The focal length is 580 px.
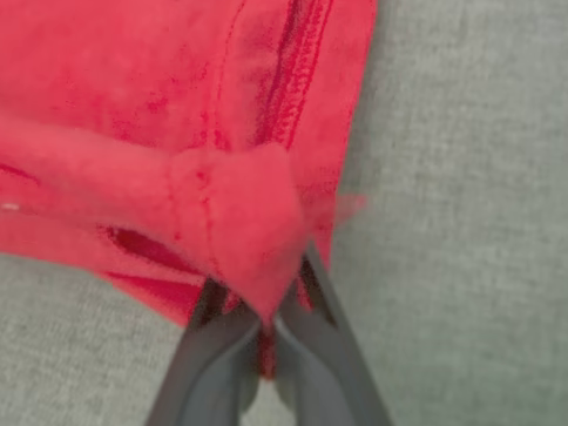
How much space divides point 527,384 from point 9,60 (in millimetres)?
158

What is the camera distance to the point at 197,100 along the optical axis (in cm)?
14.6

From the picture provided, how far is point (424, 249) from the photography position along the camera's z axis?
0.127 m

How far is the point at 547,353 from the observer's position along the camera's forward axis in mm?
117

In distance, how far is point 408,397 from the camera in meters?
0.118

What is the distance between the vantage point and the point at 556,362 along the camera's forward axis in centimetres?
11.6

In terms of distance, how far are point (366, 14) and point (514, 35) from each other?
0.119 feet

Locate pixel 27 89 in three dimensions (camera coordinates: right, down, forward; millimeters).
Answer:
(-73, -35, 158)

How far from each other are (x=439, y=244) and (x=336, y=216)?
23 mm

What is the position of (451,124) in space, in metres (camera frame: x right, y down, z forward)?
(0.039, -0.021, 0.135)

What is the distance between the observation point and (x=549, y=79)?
13.5cm

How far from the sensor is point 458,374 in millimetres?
118

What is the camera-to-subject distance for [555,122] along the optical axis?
13.1 cm

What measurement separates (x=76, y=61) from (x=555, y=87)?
4.91 inches

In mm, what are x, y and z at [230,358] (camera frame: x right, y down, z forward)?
(-7, 19, 74)

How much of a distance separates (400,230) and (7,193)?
92 millimetres

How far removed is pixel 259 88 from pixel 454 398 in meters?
0.081

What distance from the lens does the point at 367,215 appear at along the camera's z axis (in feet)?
0.429
